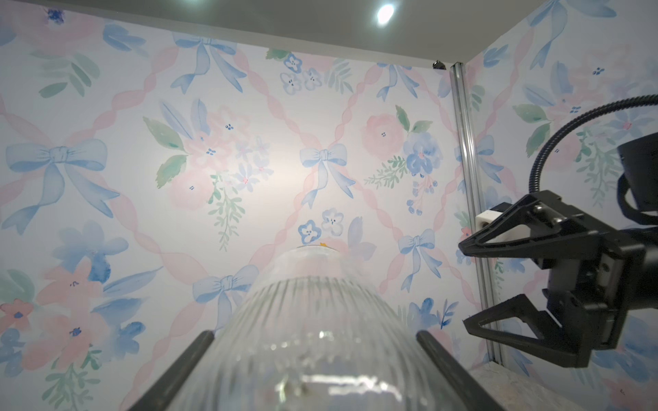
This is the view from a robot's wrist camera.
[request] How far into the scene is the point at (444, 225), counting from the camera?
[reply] roughly 77cm
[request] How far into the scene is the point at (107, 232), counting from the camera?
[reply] roughly 46cm
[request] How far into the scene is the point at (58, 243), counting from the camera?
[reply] roughly 43cm
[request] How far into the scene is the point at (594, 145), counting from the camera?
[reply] roughly 52cm
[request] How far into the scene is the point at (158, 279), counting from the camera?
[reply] roughly 48cm
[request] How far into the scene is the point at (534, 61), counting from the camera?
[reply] roughly 61cm
